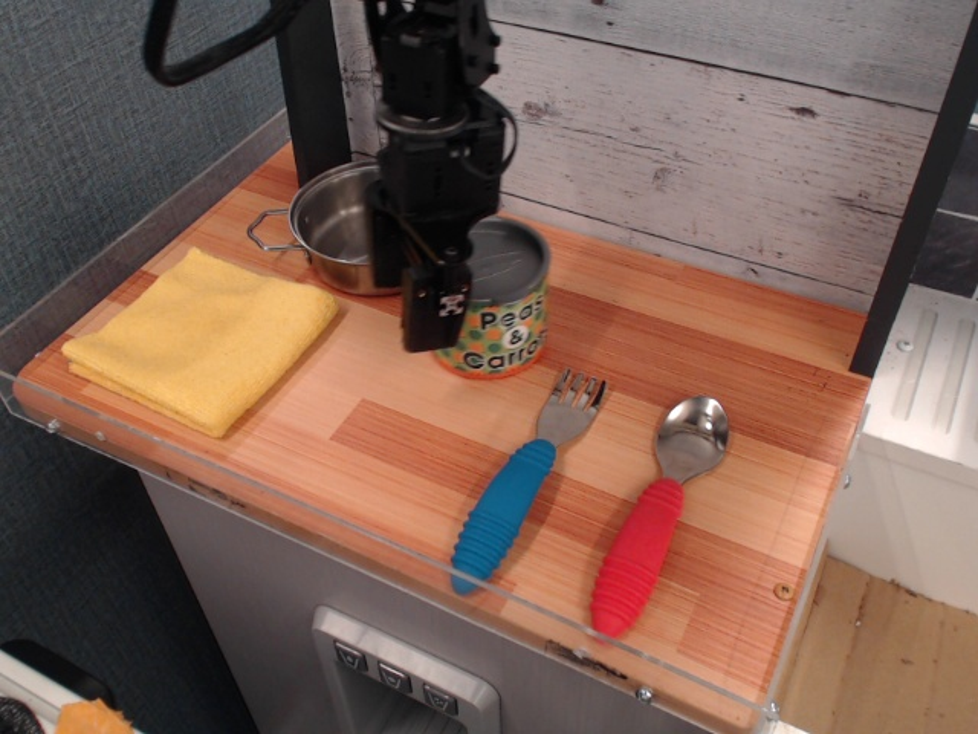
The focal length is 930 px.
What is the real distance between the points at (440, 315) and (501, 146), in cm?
8.1
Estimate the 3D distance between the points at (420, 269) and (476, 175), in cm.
4.9
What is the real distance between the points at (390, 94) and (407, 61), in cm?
1.7
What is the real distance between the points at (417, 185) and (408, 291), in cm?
4.6
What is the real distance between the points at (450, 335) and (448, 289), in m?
0.04
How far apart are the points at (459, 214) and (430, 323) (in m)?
0.05
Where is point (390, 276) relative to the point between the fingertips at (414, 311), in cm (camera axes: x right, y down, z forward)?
-1.4, -1.9, 1.6
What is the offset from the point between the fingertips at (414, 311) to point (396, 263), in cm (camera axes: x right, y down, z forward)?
-1.0, -2.5, 1.3
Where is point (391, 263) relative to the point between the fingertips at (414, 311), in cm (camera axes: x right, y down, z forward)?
-1.3, -2.5, 1.2
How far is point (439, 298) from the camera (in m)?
0.40
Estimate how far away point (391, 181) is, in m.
0.42
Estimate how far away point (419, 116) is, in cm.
38.5
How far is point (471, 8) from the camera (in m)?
0.36
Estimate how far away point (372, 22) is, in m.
0.37
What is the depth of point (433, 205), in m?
0.41
